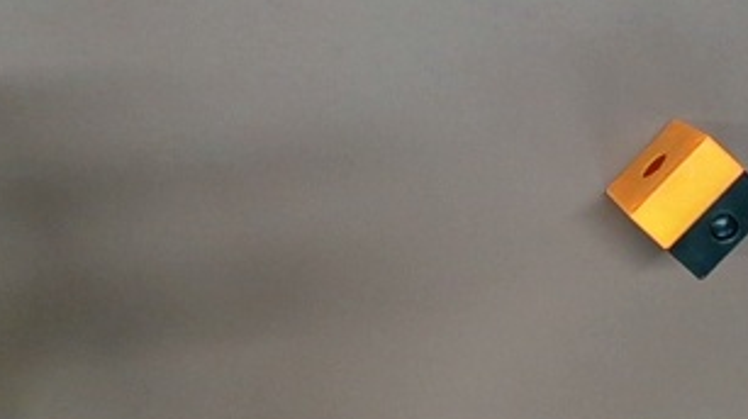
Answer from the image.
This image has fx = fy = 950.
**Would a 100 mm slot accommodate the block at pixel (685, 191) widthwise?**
yes

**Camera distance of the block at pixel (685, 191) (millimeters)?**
Approximately 591 mm.

